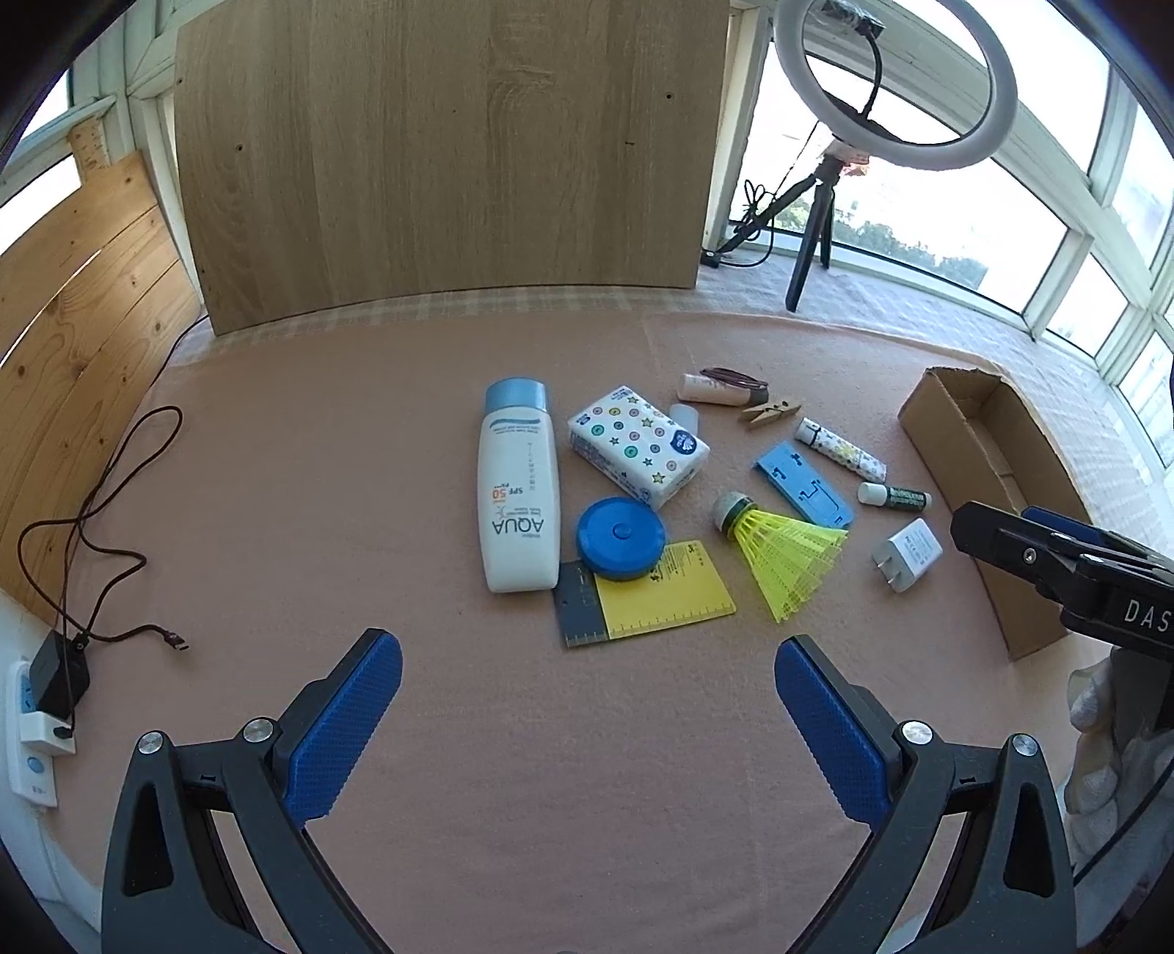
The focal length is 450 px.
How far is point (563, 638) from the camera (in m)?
0.230
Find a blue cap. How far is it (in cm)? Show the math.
Pixel: (621, 539)
Edge pixels: (576, 539), (665, 539)
Span in pixels = 665 - 576 = 89 px
Real span ~ 5.0 cm
Depth = focal length * real span / span in pixels = 450 * 5.0 / 89 = 25.3 cm
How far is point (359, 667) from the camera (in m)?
0.085
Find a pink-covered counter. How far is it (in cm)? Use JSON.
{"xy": [367, 456], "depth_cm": 28.5}
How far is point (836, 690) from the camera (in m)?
0.077
